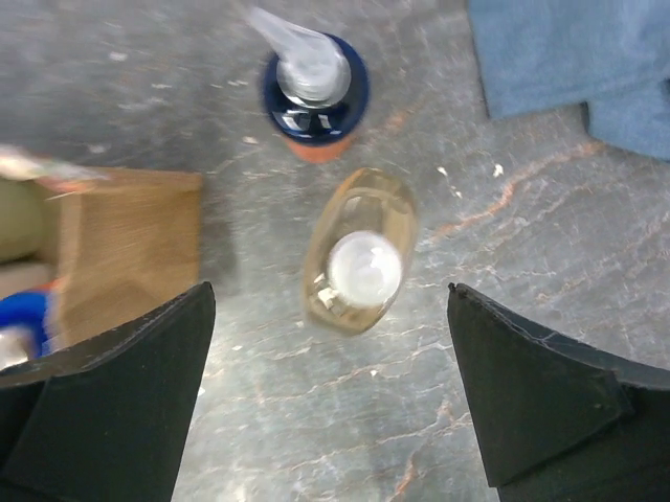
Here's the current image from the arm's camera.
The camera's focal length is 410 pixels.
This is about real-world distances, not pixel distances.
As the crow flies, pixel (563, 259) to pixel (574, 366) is 31.9 centimetres.
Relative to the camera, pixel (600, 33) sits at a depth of 30.2 centimetres.
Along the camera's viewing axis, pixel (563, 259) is 35.6 centimetres out.
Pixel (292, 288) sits 35.5 centimetres from the camera.
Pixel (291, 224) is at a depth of 34.7 centimetres.
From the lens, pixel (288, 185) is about 34.2 centimetres away.
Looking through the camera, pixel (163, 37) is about 32.3 centimetres away.
